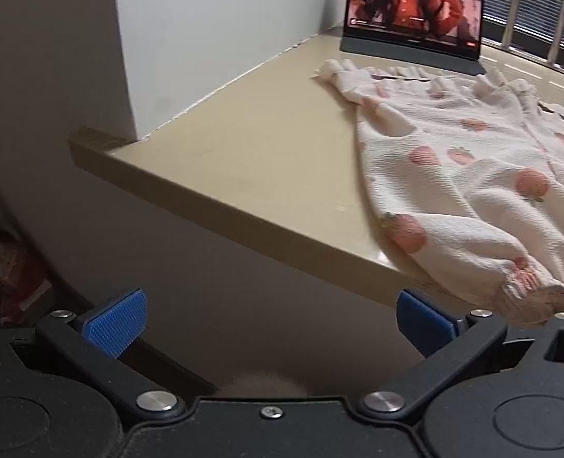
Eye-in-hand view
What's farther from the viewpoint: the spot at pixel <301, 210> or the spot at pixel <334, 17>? spot at pixel <334, 17>
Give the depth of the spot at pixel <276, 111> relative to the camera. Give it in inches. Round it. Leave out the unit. 18
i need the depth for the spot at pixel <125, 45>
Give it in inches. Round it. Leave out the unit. 13
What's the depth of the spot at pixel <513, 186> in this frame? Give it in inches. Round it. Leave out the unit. 13
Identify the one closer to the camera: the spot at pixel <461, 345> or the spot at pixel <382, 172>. spot at pixel <461, 345>
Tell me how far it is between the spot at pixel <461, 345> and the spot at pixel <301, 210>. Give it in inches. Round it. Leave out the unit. 10
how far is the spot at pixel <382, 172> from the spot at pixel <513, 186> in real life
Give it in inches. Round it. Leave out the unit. 5
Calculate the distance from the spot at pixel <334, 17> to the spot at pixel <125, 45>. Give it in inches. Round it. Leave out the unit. 23
